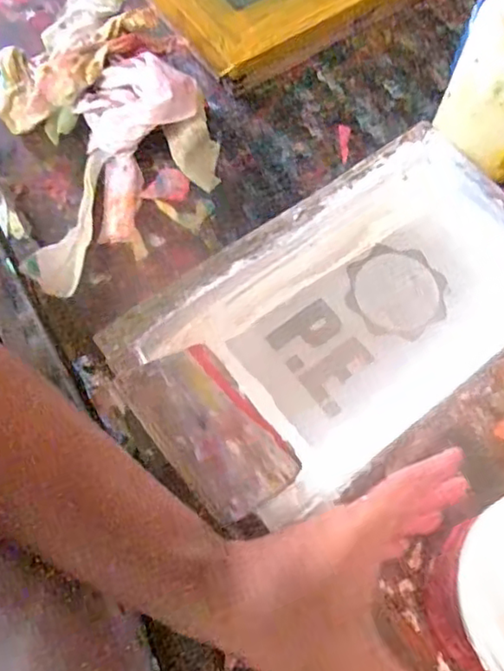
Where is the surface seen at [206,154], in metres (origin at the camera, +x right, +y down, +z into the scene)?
(-0.043, -0.175, 0.590)

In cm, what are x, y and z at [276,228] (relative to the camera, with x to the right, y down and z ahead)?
(2.1, -9.1, 51.9)

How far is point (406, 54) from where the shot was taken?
665mm

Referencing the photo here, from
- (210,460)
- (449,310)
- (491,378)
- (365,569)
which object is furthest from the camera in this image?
(449,310)

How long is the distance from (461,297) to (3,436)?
38.2 cm

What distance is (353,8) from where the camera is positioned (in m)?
0.633

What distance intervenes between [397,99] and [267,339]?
0.308 m

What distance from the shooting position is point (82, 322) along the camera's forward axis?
540 mm

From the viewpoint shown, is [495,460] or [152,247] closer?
[495,460]

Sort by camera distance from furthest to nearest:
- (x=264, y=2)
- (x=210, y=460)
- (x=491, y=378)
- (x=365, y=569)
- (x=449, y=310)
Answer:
(x=264, y=2)
(x=449, y=310)
(x=491, y=378)
(x=210, y=460)
(x=365, y=569)

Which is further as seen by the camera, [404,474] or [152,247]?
[152,247]

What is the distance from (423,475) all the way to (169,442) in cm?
16.1

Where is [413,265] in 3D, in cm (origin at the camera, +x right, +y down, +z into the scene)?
(14.5, -6.4, 55.5)

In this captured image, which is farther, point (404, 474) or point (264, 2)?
point (264, 2)

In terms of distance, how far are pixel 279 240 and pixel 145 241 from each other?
12.8 cm

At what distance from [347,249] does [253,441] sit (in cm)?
20.4

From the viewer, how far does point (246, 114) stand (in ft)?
2.042

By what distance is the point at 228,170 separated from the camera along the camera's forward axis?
1.961ft

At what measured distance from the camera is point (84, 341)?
1.765 ft

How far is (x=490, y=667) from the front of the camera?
352 millimetres

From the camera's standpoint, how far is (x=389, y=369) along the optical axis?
1.706 ft

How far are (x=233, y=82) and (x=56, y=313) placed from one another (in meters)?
0.293

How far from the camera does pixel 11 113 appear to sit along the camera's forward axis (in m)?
0.601
